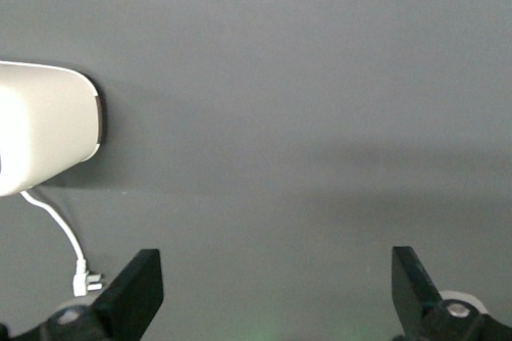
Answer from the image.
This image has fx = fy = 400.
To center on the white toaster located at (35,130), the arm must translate left.
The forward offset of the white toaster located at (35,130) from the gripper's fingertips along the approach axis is 26 centimeters.
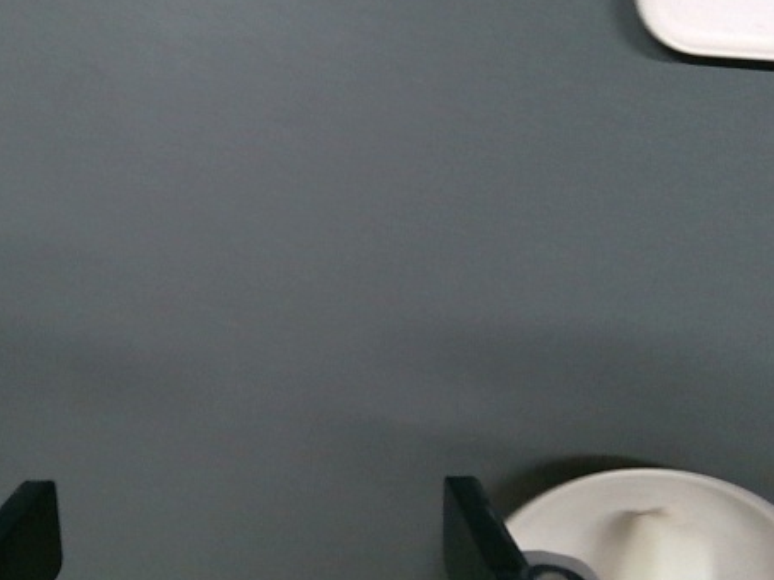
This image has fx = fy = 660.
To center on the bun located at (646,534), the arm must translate right.
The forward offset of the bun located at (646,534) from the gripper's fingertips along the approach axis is 21 centimeters.
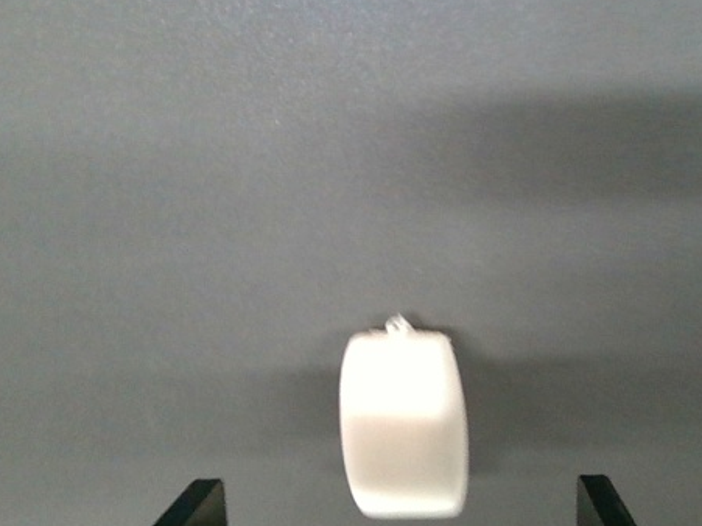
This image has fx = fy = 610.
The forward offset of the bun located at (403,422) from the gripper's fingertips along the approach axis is 3 centimeters.
